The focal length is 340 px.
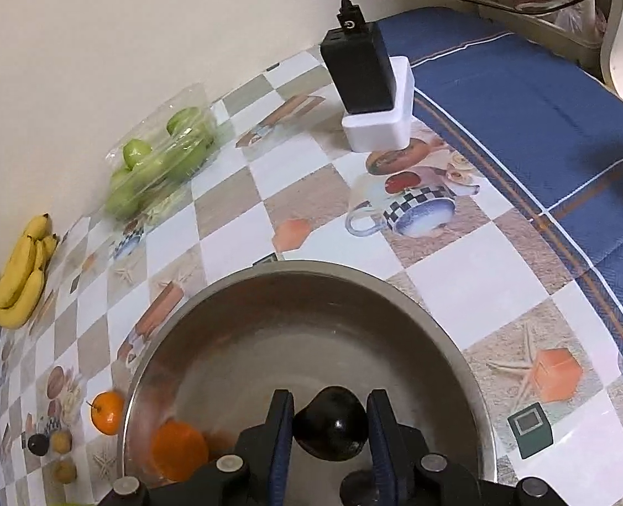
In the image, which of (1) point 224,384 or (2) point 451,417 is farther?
(1) point 224,384

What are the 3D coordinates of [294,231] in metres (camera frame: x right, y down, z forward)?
(-0.013, -0.016, 0.252)

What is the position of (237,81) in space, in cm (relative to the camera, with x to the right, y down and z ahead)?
(-10.6, -25.1, 43.8)

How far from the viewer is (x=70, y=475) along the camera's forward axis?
21.5 cm

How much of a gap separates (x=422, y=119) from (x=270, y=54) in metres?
0.274

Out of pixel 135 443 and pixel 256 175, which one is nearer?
pixel 135 443

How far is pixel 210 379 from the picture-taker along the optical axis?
0.702ft

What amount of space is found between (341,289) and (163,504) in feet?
0.462

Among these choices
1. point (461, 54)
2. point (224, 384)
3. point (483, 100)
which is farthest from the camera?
point (461, 54)

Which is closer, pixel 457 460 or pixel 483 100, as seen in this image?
pixel 457 460

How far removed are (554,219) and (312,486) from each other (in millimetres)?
223

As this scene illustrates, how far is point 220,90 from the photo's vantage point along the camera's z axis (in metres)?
0.440

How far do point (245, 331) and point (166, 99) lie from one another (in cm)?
38.2

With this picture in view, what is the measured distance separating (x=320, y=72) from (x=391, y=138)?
18.8cm

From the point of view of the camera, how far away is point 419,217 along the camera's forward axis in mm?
217

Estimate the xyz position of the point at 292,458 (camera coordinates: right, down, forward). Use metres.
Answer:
(-0.012, 0.117, 0.169)

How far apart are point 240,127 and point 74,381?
13.43 inches

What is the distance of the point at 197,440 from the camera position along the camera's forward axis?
0.575ft

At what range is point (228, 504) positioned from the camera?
0.188ft

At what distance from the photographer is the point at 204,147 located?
34.2cm

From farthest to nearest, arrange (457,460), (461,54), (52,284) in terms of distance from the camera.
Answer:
(52,284) → (461,54) → (457,460)

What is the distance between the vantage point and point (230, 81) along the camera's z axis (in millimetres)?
435

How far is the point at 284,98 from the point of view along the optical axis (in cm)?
37.1
